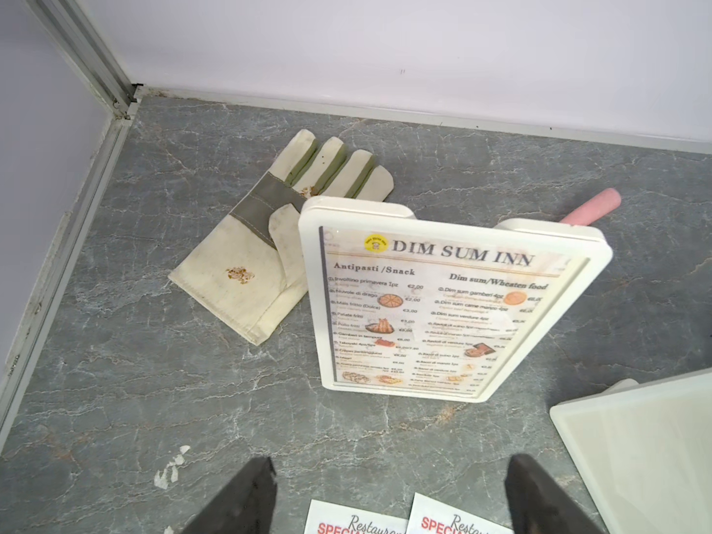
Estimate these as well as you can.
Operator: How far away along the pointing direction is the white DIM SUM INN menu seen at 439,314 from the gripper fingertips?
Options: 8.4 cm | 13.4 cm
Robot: 13.4 cm
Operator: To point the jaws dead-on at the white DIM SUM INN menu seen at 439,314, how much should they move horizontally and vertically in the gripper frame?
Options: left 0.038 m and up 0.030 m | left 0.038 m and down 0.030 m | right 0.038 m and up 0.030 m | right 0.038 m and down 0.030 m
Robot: right 0.038 m and down 0.030 m
